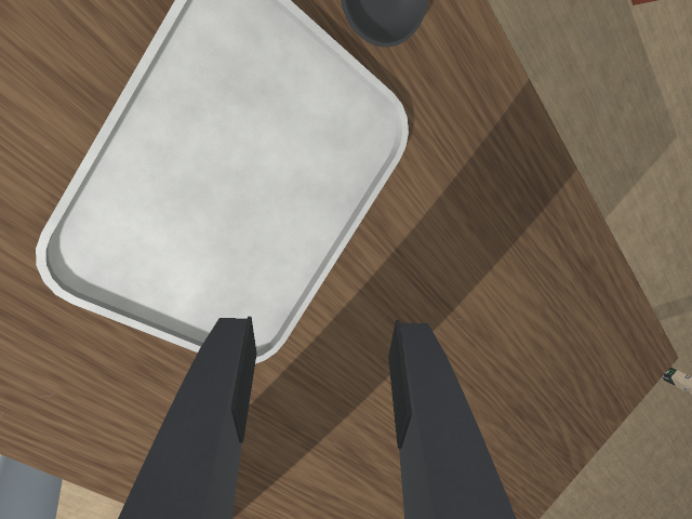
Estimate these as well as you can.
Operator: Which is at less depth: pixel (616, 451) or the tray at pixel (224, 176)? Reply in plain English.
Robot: The tray at pixel (224, 176), it seems.
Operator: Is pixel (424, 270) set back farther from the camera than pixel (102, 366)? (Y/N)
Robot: Y.
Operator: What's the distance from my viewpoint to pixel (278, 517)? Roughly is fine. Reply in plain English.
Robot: That's 0.51 m.
